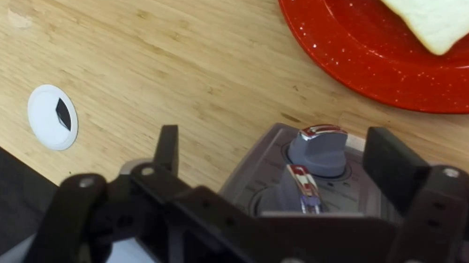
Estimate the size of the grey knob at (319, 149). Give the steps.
Real span: about 3.4 cm
Endpoints: (288, 148), (344, 151)
Span in the image = sqrt((344 - 288)^2 + (151 - 148)^2) = 56 px
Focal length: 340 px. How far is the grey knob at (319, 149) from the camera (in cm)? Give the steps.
Distance = focal length * real span / span in the image = 340 * 3.4 / 56 = 20.6 cm
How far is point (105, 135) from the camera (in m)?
0.440
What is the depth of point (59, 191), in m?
0.103
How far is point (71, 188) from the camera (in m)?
0.103
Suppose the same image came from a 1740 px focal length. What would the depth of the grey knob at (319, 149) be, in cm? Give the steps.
Distance = focal length * real span / span in the image = 1740 * 3.4 / 56 = 105.6 cm
